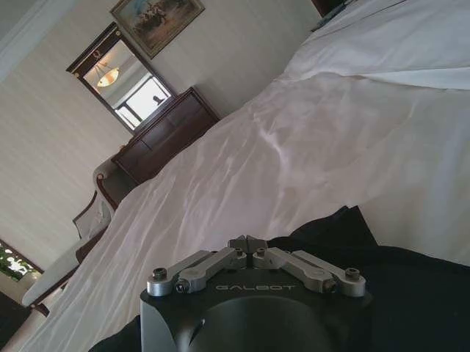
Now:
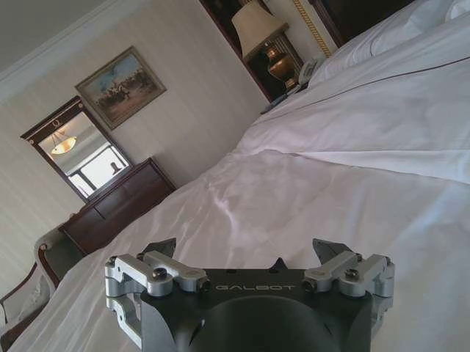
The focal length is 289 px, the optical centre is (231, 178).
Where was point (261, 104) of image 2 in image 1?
[313, 20]
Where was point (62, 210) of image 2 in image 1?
[113, 142]
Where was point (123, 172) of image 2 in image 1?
[165, 103]
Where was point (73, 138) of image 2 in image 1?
[115, 70]
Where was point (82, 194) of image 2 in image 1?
[129, 127]
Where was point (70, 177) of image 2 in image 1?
[116, 110]
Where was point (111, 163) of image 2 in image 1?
[154, 95]
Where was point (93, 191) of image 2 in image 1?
[139, 122]
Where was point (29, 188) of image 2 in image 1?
[80, 121]
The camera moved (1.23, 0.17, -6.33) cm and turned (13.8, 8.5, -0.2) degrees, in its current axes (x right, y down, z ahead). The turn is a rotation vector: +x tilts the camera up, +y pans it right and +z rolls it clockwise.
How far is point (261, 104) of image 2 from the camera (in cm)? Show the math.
Same point in image 1: (313, 20)
Lens distortion: small
Without the rotation = (313, 20) rotated by (-13.8, -8.5, 0.2) degrees = (263, 105)
Disparity in x = 263 - 261 = 2 px, too small to triangulate
Estimated depth ≈ 356.5 cm
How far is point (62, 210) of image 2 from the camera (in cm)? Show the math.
Same point in image 1: (113, 142)
Lens distortion: small
Without the rotation = (113, 142) rotated by (-13.8, -8.5, 0.2) degrees = (59, 211)
Disparity in x = 59 - 62 = -3 px, too small to triangulate
Estimated depth ≈ 322.2 cm
